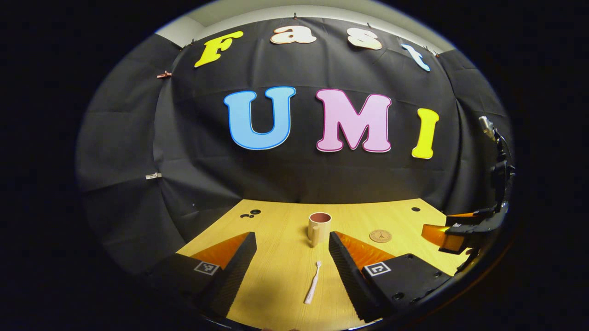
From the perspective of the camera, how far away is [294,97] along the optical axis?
540mm

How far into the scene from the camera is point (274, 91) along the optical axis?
530 millimetres

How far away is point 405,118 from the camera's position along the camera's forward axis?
51.4 cm

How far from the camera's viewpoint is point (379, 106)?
515 millimetres

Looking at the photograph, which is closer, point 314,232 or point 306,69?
point 314,232

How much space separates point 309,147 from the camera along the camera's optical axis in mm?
617

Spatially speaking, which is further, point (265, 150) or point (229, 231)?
point (265, 150)

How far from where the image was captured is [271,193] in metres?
0.730

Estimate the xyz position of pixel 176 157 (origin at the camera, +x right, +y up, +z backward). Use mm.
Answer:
(-601, 66, -577)

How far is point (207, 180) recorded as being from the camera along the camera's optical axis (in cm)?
67.4

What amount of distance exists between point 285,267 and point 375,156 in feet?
2.009

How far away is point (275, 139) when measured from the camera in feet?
1.990

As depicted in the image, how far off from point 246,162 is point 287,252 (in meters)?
0.472

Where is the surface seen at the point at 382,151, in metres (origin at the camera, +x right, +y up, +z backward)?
(0.403, 0.093, -0.585)

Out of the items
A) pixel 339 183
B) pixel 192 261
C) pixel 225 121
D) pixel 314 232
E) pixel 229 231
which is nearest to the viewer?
pixel 192 261

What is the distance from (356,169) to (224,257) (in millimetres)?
649

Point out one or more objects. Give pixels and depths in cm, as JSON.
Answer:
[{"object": "pale wood-grain bench", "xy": [276, 257], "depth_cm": 36.5}]

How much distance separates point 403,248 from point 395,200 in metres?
0.418
